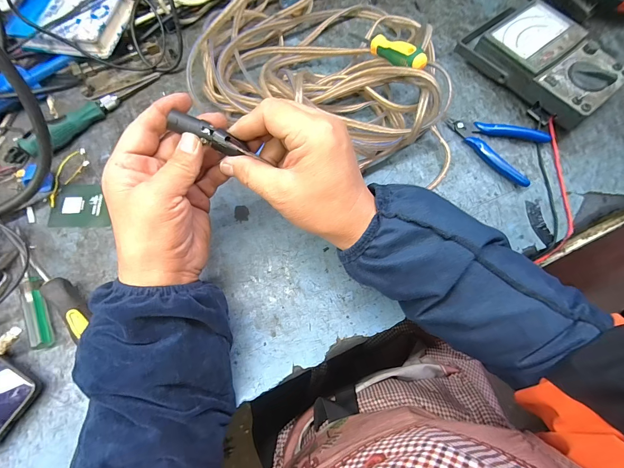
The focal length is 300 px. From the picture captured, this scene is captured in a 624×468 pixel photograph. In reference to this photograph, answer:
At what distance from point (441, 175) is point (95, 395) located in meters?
0.400

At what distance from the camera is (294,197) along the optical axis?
23.0 cm

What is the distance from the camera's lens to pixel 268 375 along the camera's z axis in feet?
1.021

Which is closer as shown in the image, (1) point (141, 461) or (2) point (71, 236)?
(1) point (141, 461)

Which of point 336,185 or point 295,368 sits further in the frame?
point 295,368

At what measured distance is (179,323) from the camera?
23.4cm

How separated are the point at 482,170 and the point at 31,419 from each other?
0.564 m

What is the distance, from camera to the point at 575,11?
1.484ft

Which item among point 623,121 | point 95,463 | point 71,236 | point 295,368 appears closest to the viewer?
point 95,463

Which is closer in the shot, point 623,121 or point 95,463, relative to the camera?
point 95,463

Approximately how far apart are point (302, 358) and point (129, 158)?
24.4 cm

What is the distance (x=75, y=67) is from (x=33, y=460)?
1.516 ft

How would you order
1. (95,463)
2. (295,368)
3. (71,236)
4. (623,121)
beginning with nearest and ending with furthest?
(95,463), (295,368), (71,236), (623,121)

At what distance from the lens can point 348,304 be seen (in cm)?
33.1

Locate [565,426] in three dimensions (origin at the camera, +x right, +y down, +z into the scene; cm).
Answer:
(19.8, 15.1, 23.8)

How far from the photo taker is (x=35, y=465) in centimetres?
28.8

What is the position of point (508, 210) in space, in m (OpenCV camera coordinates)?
(0.238, -0.028, 0.369)

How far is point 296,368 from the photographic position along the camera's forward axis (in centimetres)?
31.3

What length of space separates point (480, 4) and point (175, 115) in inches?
20.39

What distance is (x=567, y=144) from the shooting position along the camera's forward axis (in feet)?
1.318

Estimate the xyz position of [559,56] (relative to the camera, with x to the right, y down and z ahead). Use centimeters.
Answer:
(31.1, -22.2, 38.2)

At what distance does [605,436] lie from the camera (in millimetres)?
207

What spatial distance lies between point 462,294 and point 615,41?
1.714 feet
